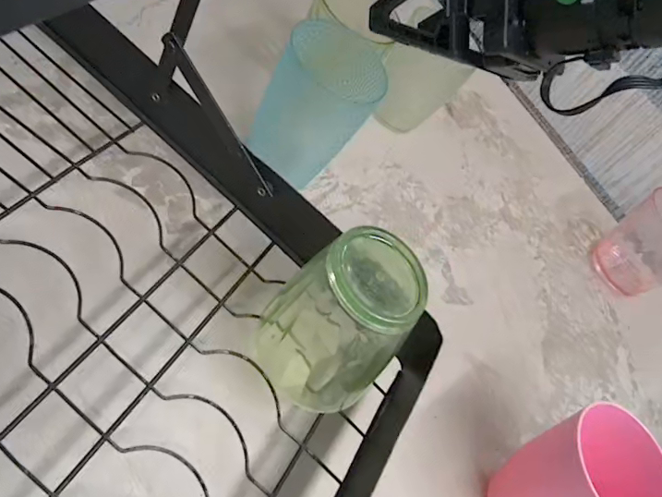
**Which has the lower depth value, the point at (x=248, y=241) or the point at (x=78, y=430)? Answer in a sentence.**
Of the point at (x=248, y=241) and the point at (x=78, y=430), nearest the camera position is the point at (x=78, y=430).

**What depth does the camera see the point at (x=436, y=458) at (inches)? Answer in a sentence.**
The point at (x=436, y=458) is at a depth of 18 in.

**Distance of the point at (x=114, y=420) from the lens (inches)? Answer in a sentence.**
The camera is separated from the point at (x=114, y=420) by 13 in.

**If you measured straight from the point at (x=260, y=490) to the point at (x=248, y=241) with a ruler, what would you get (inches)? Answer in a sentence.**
The vector from the point at (x=260, y=490) to the point at (x=248, y=241) has a length of 6 in.

